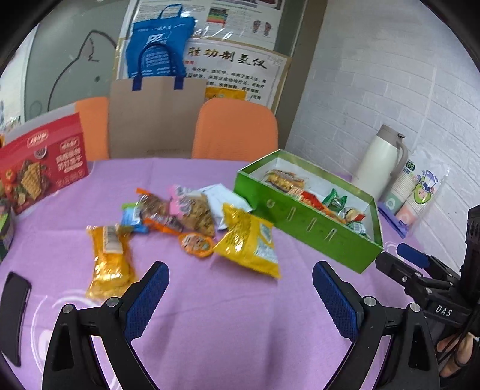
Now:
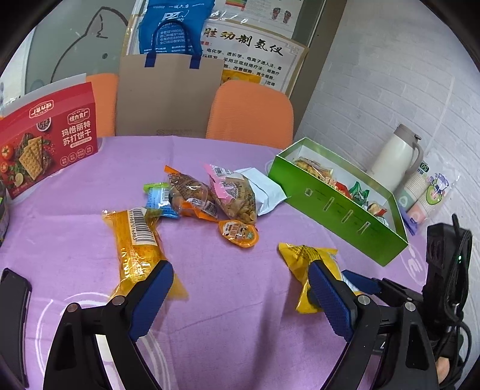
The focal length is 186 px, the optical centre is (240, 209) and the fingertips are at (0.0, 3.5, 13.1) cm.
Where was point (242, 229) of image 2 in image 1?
[198, 241]
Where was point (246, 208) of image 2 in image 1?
[204, 222]
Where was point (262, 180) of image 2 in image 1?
[225, 195]
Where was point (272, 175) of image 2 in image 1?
[237, 190]
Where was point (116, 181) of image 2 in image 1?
[102, 202]
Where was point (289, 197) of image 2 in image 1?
[254, 209]
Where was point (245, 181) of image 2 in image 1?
[202, 198]
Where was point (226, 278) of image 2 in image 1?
[182, 283]
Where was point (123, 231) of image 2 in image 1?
[98, 243]
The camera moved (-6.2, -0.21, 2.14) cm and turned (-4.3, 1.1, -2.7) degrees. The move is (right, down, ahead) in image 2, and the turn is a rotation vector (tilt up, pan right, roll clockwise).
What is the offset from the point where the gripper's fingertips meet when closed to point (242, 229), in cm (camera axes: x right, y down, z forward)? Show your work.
In image 1: (198, 241)
Lens distortion: small
With the camera's turn undone = (198, 241) rotated by (4.3, -1.1, 2.7) degrees = (194, 225)
Disparity in x = 194 - 242 = -48 px
Pixels from centre = 194 - 240 = -46 px
Depth = (focal length * move right - pixels from centre * move ahead) / disparity = (186 * (-6.2) - (-46) * 2.14) / (-48) = (-1153.2 - (-98.44)) / (-48) = -1054.76 / (-48) = 22.0 cm
Right of the camera = (x - centre x) * depth / focal length = (242 - 240) * 22.0 / 186 = 0.2 cm
Down from the camera = (y - centre y) * depth / focal length = (229 - 209) * 22.0 / 186 = 2.4 cm
Offset = (right, down, depth) - fingertips = (0.2, 2.4, 22.0) - (0.0, 3.5, 13.1) = (0.2, -1.1, 8.9) cm
Between the fingers? no
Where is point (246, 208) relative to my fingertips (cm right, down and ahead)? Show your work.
In image 1: (204, 222)
Lens distortion: small
With the camera's turn undone = (204, 222) rotated by (4.3, -1.1, 2.7) degrees = (200, 206)
Disparity in x = 200 - 246 = -46 px
Pixels from centre = 200 - 240 = -40 px
Depth = (focal length * move right - pixels from centre * move ahead) / disparity = (186 * (-6.2) - (-40) * 2.14) / (-46) = (-1153.2 - (-85.6)) / (-46) = -1067.6 / (-46) = 23.2 cm
Right of the camera = (x - centre x) * depth / focal length = (246 - 240) * 23.2 / 186 = 0.7 cm
Down from the camera = (y - centre y) * depth / focal length = (208 - 209) * 23.2 / 186 = -0.1 cm
Offset = (right, down, depth) - fingertips = (0.7, -0.1, 23.2) - (0.0, 3.5, 13.1) = (0.7, -3.6, 10.1) cm
Between the fingers? no
